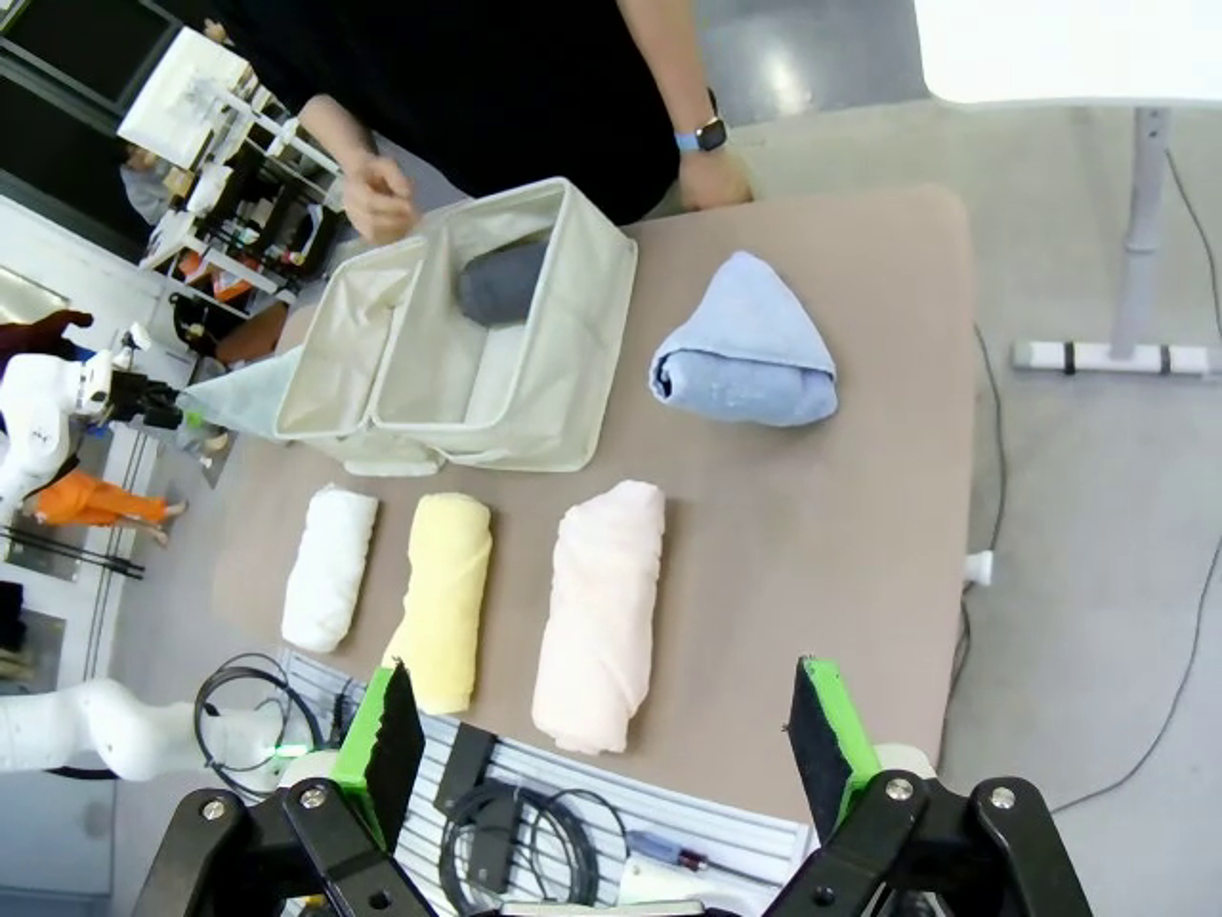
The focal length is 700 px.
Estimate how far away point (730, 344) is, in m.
0.510
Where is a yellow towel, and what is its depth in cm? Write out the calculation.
Position in the image: (434, 640)
Opposite edges: (424, 711), (450, 492)
Apparent size = sqrt((450 - 424)^2 + (711 - 492)^2) = 221 px
Actual size: about 23.2 cm
Distance = focal length * actual size / apparent size = 700 * 23.2 / 221 = 73.5 cm
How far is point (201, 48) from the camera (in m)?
2.643
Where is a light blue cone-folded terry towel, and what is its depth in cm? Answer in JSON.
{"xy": [749, 358], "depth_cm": 51.0}
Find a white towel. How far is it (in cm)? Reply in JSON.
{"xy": [325, 581], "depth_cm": 81.7}
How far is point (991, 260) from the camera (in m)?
1.430
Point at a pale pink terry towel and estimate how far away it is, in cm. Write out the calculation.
Position in the image: (592, 686)
Opposite edges: (582, 750), (620, 484)
Apparent size = sqrt((620 - 582)^2 + (750 - 484)^2) = 269 px
Actual size: about 23.5 cm
Distance = focal length * actual size / apparent size = 700 * 23.5 / 269 = 61.2 cm
